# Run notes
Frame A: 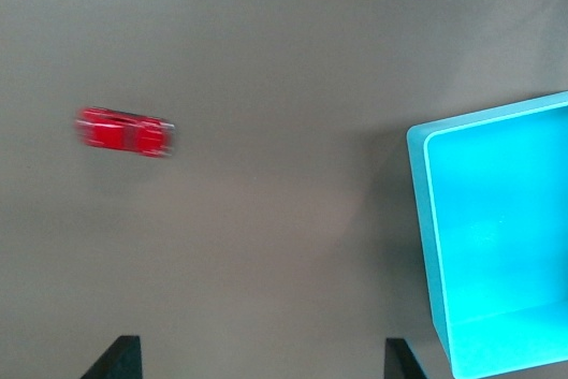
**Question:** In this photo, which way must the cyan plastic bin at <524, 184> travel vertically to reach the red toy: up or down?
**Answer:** up

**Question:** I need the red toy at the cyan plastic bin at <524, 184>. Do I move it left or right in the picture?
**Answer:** right

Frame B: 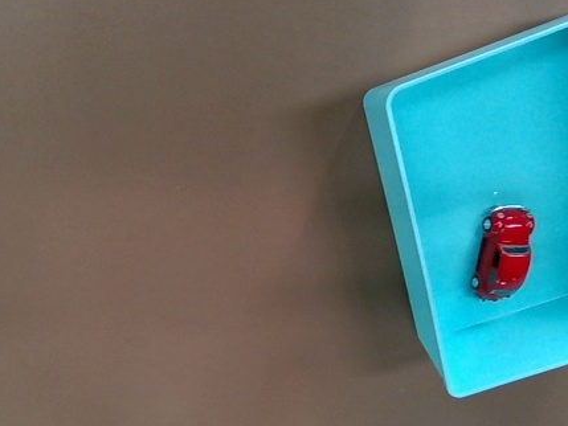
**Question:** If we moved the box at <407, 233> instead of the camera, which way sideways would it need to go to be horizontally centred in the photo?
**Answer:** left

